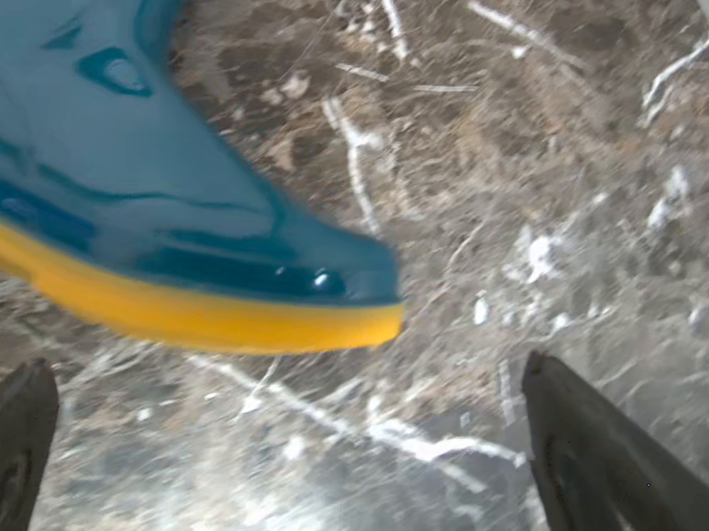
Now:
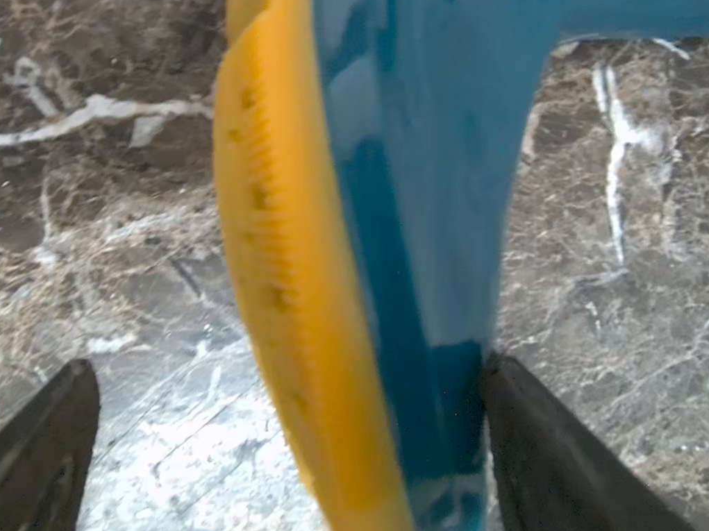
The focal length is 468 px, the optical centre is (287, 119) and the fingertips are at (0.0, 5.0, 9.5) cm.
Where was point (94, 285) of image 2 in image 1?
out of view
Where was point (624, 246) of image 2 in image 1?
[375, 219]
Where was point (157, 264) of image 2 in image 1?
[5, 323]
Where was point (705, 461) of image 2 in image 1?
[479, 368]
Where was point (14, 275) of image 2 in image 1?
out of view
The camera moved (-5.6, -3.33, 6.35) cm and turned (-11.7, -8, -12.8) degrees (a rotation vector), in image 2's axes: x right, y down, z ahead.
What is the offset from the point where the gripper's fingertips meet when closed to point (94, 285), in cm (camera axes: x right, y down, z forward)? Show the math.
Same point in image 1: out of view, so can't triangulate
Depth: about 15.7 cm
Right of the camera: about -6.5 cm
Down from the camera: about 5.2 cm
Offset = (right, down, depth) - fingertips = (-6.5, 5.2, 15.7) - (0.0, 5.0, 9.5) = (-6.5, 0.2, 6.2) cm
Between the fingers? no
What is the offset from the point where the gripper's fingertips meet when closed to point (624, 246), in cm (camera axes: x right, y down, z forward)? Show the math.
Same point in image 1: (375, 219)
Lens distortion: small
Corrected for the turn = (375, 219) rotated by (11.7, 8, 12.8) degrees = (427, 149)
Shift in x = 427 - 624 = -197 px
Pixels from centre = 427 - 287 = 140 px
Depth = (focal length * move right - pixels from centre * move ahead) / shift = (468 * (-5.6) - 140 * 6.35) / (-197) = (-2620.8 - 889) / (-197) = -3509.8 / (-197) = 17.8 cm
Right of the camera: about 12.9 cm
Down from the camera: about 4.5 cm
Offset = (right, down, depth) - fingertips = (12.9, 4.5, 17.8) - (0.0, 5.0, 9.5) = (12.9, -0.5, 8.3) cm
Between the fingers? no
